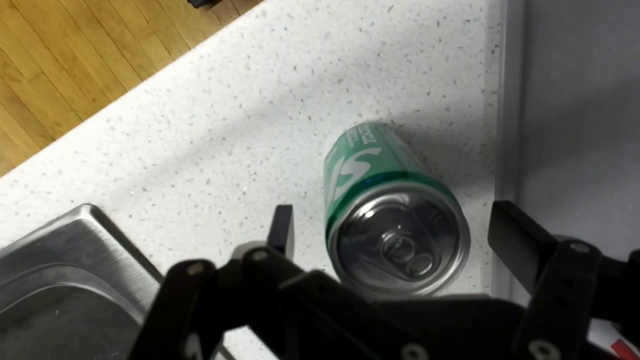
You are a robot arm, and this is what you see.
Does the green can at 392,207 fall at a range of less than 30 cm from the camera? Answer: Yes.
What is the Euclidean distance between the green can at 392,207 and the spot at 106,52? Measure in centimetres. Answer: Around 128.4 cm.
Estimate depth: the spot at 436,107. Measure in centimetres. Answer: It's about 22.9 cm away.
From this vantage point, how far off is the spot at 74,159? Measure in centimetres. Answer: The depth is 24.5 cm.
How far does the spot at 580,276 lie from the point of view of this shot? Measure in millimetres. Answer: That's 97 mm.
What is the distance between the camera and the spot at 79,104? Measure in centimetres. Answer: Estimated at 119.3 cm.
